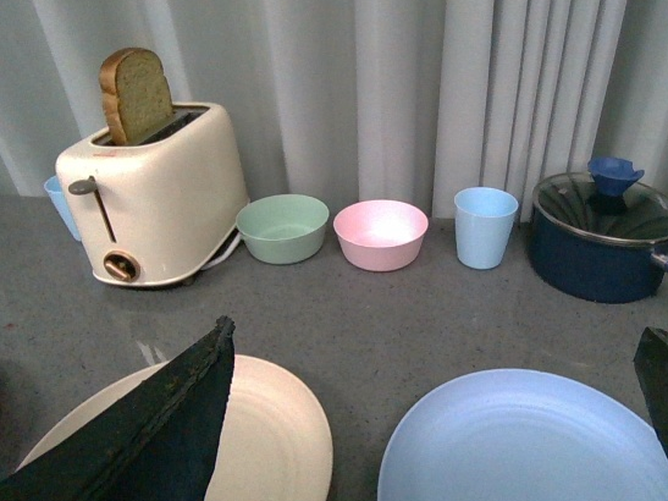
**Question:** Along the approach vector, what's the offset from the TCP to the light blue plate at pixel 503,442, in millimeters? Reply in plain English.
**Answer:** Along where the gripper points, the separation between its tips and the light blue plate at pixel 503,442 is 175 millimeters.

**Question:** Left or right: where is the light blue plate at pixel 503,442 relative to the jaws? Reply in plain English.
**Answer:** In this image, the light blue plate at pixel 503,442 sits on the gripper's right.

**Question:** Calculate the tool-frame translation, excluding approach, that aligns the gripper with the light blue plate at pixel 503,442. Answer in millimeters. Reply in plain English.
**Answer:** The alignment correction needed for the light blue plate at pixel 503,442 in the tool frame is 81 millimeters right and 270 millimeters down.

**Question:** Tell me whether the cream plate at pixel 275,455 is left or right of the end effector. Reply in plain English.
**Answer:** Compared with the jaws, the cream plate at pixel 275,455 is off to the left.

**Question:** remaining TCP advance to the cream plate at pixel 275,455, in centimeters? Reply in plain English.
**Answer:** Looking down the gripper's axis, the fingertips are behind the cream plate at pixel 275,455 by 16 centimeters.

